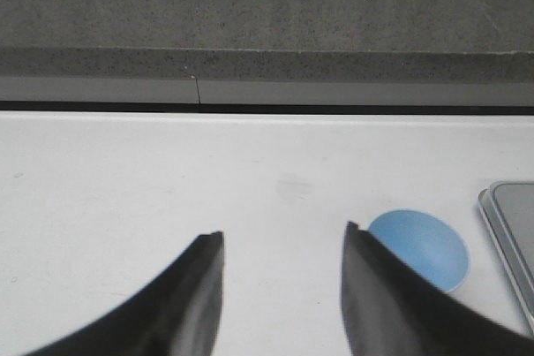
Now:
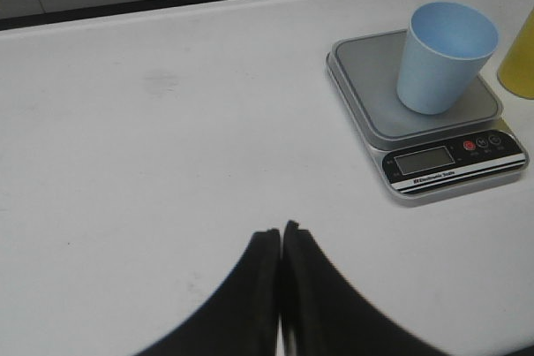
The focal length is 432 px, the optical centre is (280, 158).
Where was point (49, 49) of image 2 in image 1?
[197, 138]
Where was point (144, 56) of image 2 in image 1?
[281, 159]
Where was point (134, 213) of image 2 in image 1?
[247, 332]
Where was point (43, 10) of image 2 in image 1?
[200, 101]
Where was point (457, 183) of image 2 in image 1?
out of view
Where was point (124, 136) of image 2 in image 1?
[250, 239]
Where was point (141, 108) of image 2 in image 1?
[271, 212]
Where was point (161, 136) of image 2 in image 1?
[286, 247]
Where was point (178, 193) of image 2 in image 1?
[296, 319]
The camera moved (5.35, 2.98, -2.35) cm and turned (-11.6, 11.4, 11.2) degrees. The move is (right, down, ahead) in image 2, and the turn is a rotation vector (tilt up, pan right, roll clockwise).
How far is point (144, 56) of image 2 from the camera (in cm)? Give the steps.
Same point in image 1: (281, 159)
Lens distortion: small
Without the rotation = (281, 159) rotated by (11.6, -11.4, -11.2) degrees = (185, 78)
Shift in x = 185 − 144 = 41 px
Pixels from centre = 185 − 280 = -95 px
Depth = (focal length × move right − pixels from centre × move ahead) ÷ shift = (432 × 5.35 − (-95) × (-2.35)) ÷ 41 = (2311.2 − 223.25) ÷ 41 = 2087.95 ÷ 41 = 50.9 cm
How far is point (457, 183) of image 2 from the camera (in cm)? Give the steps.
Same point in image 1: out of view, so can't triangulate
Depth ≈ 40.1 cm
